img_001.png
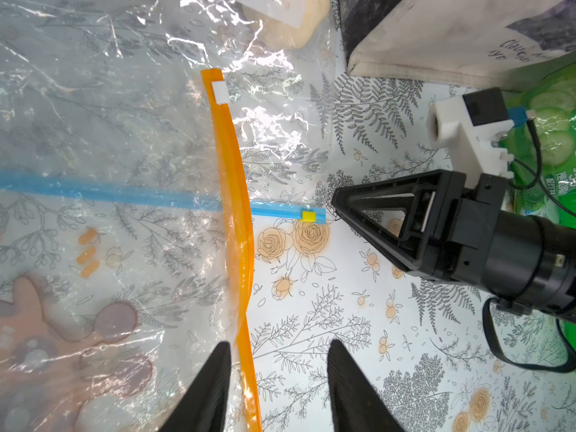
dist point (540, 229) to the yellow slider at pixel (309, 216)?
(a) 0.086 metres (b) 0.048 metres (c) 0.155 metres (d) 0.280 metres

(c) 0.155 metres

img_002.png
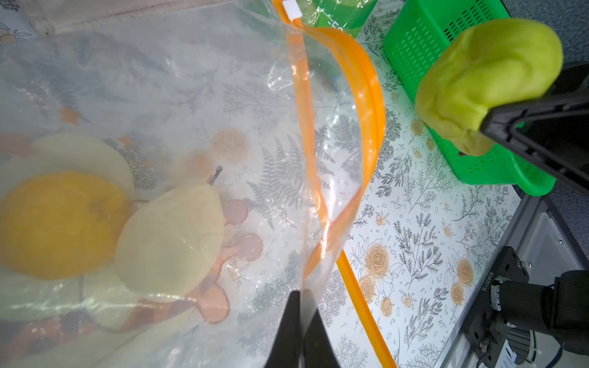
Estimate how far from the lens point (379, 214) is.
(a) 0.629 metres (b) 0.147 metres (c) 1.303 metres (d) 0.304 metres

(d) 0.304 metres

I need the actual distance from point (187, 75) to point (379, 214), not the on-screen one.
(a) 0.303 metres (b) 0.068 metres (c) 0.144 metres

(a) 0.303 metres

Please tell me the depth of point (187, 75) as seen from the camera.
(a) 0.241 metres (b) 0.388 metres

(a) 0.241 metres

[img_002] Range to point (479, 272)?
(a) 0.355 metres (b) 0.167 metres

(a) 0.355 metres

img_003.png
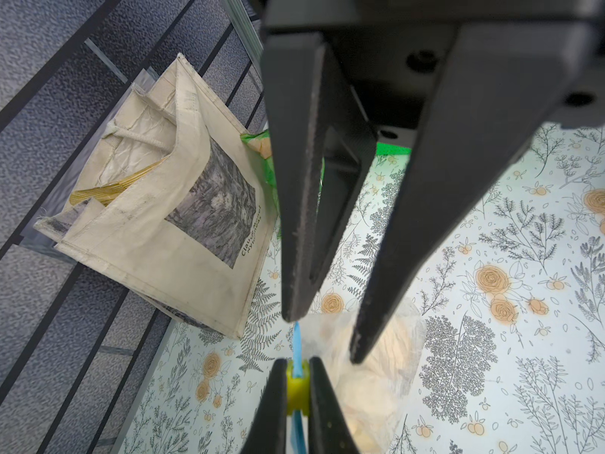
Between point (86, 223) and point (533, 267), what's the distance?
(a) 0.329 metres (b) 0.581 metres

(b) 0.581 metres

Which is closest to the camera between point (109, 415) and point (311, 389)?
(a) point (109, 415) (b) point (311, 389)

(b) point (311, 389)

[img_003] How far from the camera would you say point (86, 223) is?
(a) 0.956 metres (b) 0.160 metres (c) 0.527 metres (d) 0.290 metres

(d) 0.290 metres

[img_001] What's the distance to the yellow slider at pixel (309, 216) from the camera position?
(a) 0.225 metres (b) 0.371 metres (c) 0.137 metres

(a) 0.225 metres

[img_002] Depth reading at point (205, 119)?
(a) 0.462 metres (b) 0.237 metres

(b) 0.237 metres

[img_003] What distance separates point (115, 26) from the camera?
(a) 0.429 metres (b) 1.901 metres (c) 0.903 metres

(a) 0.429 metres

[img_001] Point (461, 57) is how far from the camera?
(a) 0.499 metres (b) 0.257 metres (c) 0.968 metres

(b) 0.257 metres

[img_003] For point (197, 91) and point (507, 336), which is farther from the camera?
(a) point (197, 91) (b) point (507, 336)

(a) point (197, 91)

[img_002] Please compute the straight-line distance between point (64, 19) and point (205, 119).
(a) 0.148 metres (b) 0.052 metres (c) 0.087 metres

(a) 0.148 metres

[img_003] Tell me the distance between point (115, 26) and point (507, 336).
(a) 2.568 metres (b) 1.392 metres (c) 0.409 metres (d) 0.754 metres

(d) 0.754 metres

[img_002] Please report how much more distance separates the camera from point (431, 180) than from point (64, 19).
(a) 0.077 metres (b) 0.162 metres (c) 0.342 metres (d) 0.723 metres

(b) 0.162 metres

